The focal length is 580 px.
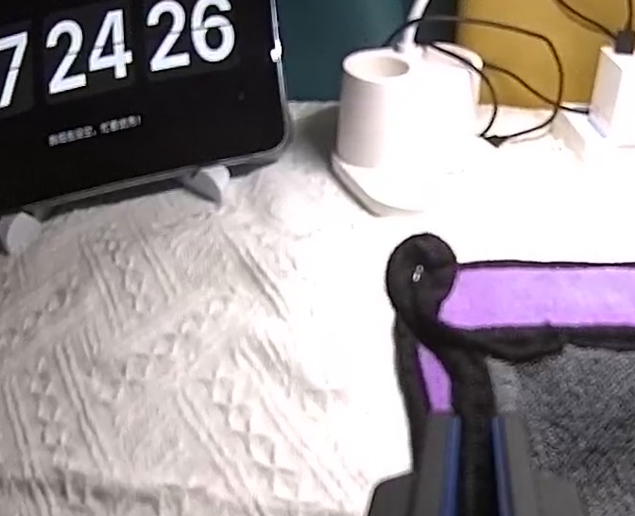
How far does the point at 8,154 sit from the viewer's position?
334mm

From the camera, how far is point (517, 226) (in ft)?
1.043

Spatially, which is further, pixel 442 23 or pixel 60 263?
pixel 442 23

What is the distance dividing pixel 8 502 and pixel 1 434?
0.120 feet

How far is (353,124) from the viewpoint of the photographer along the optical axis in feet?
1.148

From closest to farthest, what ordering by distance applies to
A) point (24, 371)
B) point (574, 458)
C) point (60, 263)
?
point (574, 458), point (24, 371), point (60, 263)

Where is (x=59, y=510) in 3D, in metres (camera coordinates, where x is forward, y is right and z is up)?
(0.197, -0.108, -0.094)

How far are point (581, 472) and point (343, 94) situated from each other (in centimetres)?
27.9

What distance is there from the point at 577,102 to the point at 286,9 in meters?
0.238

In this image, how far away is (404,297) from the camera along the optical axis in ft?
0.510

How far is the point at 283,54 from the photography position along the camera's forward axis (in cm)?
42.0

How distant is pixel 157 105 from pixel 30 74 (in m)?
0.092

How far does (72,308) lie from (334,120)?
24.0 centimetres

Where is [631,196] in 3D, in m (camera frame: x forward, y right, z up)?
(0.339, 0.204, 0.043)

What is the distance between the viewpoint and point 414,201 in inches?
13.15

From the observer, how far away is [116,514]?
0.642ft

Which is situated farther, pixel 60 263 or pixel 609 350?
pixel 60 263

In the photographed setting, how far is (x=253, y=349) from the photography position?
10.17 inches

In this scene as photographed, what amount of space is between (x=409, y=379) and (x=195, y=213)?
0.176 meters

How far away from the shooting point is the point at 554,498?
8.0 cm

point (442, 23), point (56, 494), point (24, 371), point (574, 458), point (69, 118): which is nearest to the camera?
point (574, 458)

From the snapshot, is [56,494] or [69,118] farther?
[69,118]

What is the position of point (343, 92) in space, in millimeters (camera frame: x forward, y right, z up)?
(346, 13, 101)
